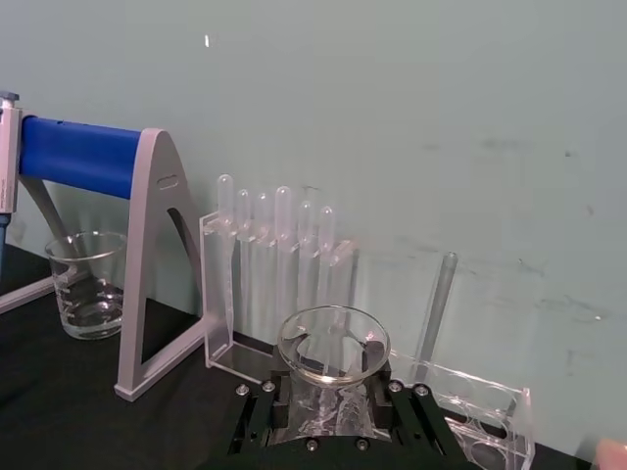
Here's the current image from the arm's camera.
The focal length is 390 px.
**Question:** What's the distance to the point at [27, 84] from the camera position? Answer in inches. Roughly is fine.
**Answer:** 22

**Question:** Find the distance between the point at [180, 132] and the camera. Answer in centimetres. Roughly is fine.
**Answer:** 47

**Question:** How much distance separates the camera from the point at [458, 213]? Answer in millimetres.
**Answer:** 350

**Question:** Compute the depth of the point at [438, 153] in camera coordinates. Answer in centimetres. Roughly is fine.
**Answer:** 34

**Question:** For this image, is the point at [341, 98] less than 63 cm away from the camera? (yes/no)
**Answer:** Yes

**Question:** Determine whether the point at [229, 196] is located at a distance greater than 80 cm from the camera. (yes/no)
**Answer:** No

